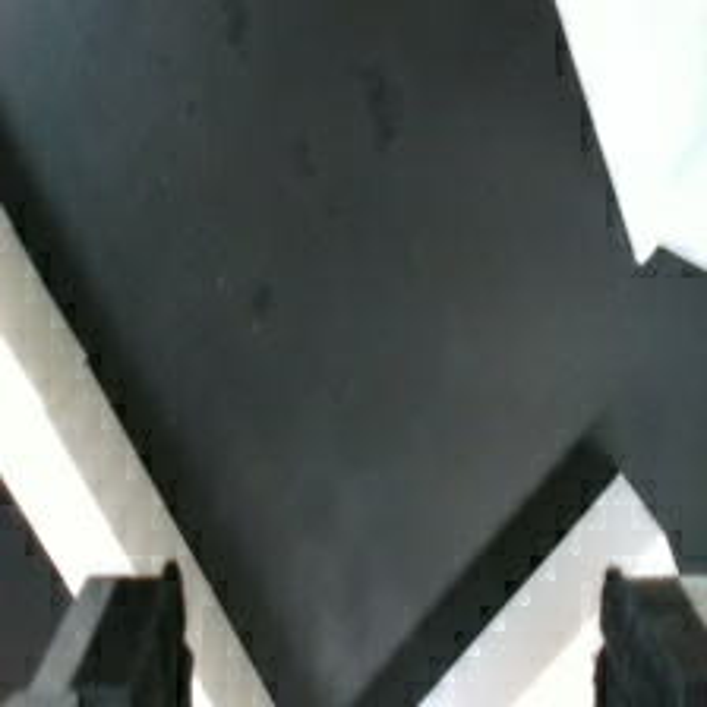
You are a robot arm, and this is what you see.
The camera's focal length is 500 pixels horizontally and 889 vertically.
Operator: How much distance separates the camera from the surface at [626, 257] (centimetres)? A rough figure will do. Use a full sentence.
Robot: The estimated depth of the surface at [626, 257] from the camera is 19 cm.
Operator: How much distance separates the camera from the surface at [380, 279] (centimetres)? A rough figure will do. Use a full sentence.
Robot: The estimated depth of the surface at [380, 279] from the camera is 19 cm.
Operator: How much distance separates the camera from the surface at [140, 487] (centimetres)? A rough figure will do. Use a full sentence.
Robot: The estimated depth of the surface at [140, 487] from the camera is 19 cm.
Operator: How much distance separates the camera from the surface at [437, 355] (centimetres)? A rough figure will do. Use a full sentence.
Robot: The estimated depth of the surface at [437, 355] from the camera is 20 cm.
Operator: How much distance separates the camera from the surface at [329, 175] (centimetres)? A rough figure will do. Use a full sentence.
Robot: The estimated depth of the surface at [329, 175] from the camera is 18 cm.
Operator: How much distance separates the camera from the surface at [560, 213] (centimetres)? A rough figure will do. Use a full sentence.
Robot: The estimated depth of the surface at [560, 213] from the camera is 19 cm.
